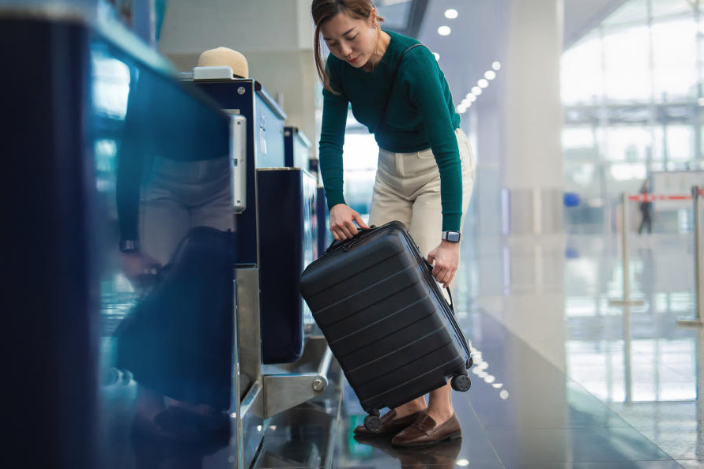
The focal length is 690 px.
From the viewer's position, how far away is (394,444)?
2.32 meters

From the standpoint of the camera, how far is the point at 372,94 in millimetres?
2243

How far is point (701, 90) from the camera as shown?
21780 millimetres

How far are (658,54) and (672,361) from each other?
2139cm

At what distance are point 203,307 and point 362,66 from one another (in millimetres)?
1135

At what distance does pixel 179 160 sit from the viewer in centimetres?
115

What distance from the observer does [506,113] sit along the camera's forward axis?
48.6ft

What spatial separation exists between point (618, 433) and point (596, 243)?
527 inches

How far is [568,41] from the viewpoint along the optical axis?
19235mm

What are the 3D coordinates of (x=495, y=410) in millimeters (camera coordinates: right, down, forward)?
(556, 683, 2687)

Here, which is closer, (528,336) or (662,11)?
(528,336)

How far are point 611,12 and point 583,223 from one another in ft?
29.3

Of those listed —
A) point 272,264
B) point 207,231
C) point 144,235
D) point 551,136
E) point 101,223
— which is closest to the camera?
point 101,223

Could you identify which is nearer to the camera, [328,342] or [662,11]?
[328,342]

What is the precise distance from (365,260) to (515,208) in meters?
13.5

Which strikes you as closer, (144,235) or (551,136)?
(144,235)

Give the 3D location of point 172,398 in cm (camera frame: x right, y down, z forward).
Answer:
(-28, 26, 110)

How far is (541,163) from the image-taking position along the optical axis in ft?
48.2

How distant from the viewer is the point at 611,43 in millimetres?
22466

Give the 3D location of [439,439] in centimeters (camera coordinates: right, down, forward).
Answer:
(30, 69, 235)

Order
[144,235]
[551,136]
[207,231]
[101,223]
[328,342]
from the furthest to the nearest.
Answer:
[551,136], [328,342], [207,231], [144,235], [101,223]

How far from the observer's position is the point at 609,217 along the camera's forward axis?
20.9 metres

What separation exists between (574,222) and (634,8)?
7152 mm
